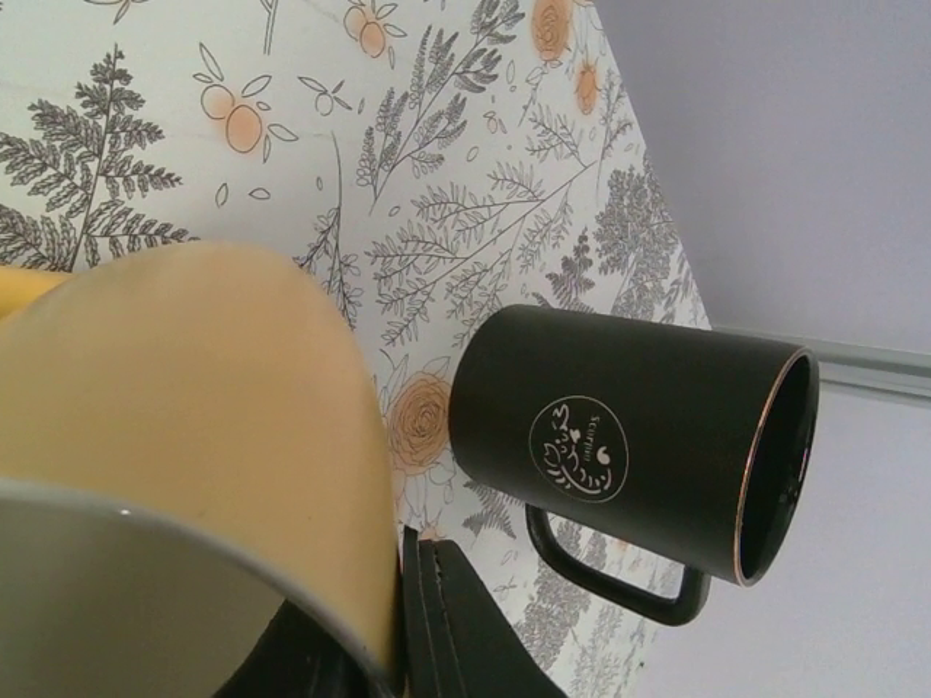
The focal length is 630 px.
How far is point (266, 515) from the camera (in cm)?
7.0
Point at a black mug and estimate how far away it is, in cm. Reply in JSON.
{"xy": [634, 422], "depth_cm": 20.1}
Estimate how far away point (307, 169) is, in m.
0.191
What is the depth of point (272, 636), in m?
0.065
